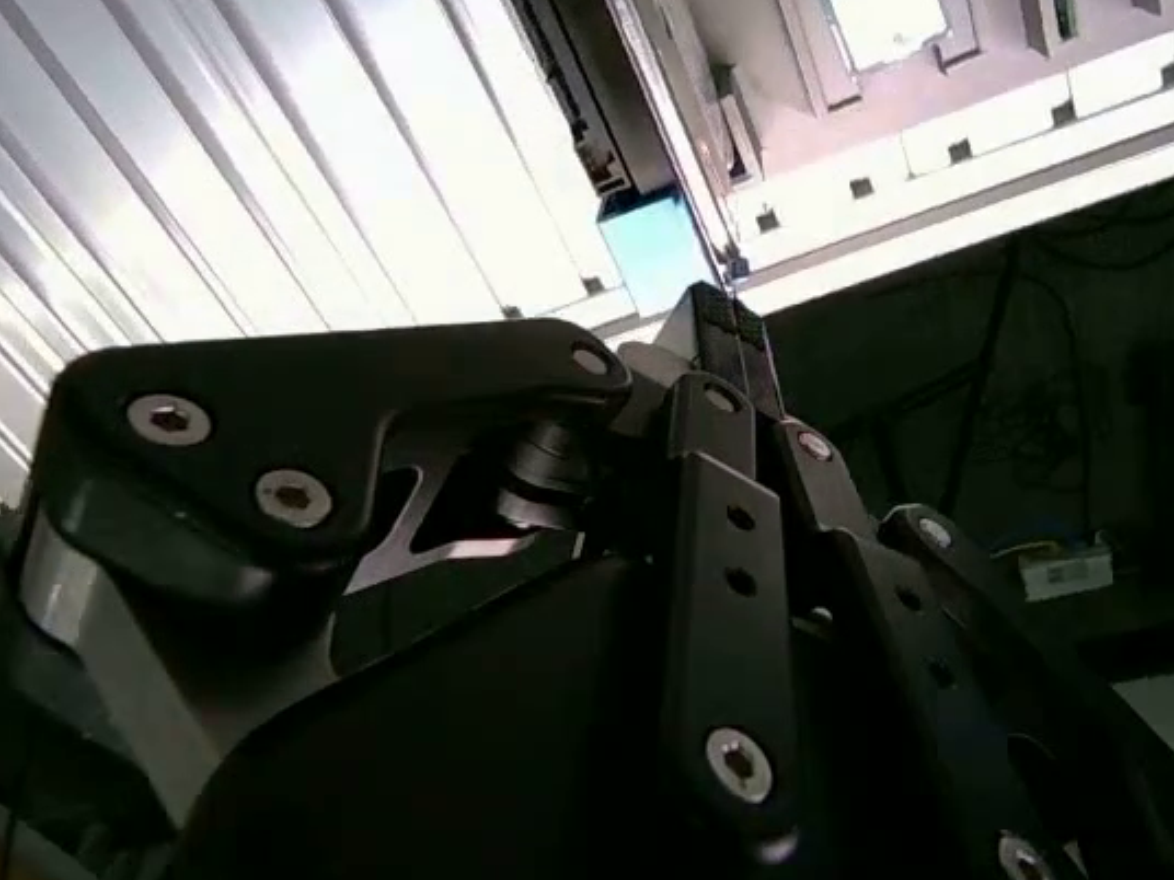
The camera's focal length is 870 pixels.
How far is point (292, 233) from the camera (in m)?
0.373
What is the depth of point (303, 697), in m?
0.070
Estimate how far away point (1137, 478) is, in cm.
143.9
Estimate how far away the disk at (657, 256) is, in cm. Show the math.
True size ≈ 2.0 cm
Opposite edges: (620, 271), (700, 239)
Apparent size = √((700 - 620)² + (271 - 239)²) = 86 px
Distance from the camera = focal length × true size / apparent size = 870 × 2.0 / 86 = 20.2 cm
